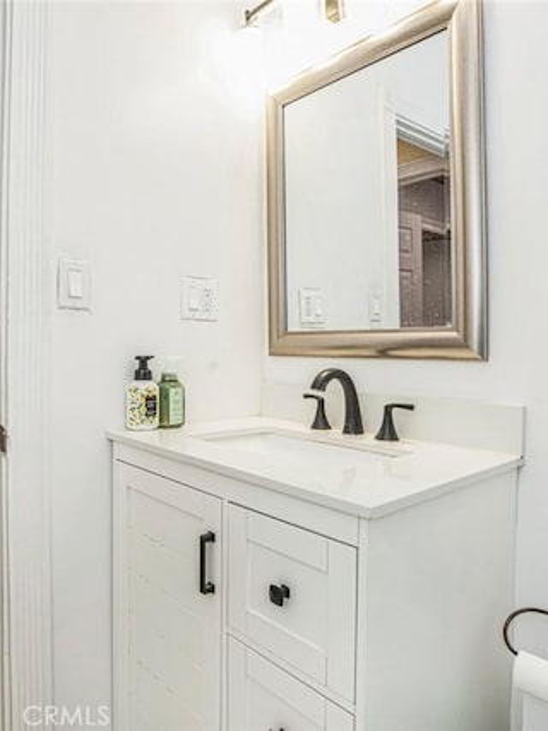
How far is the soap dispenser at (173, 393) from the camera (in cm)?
136.9
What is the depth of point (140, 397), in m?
1.33
